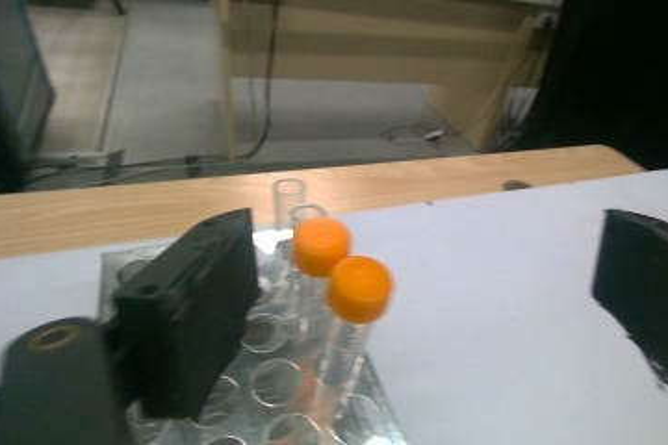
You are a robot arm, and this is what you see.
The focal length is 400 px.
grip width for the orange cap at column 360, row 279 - 0.017 metres
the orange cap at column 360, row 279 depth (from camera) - 0.115 metres
